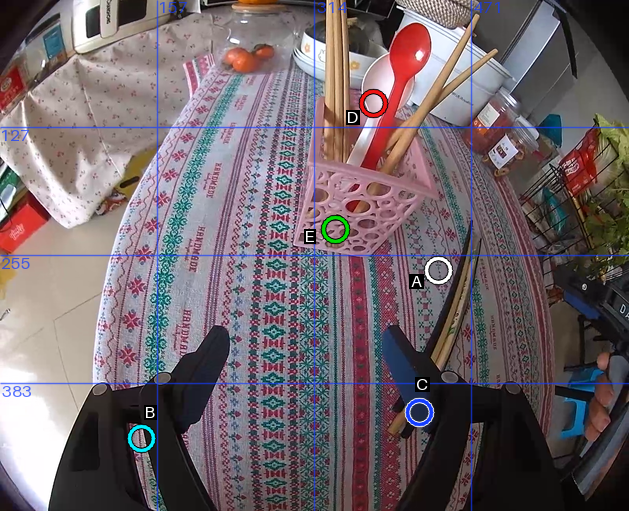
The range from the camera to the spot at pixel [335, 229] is 18 centimeters.
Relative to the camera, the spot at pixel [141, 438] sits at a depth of 12 centimeters.
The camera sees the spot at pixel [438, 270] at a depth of 23 centimeters.
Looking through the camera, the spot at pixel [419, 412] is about 6 centimeters away.
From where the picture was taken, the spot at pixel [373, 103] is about 14 centimeters away.
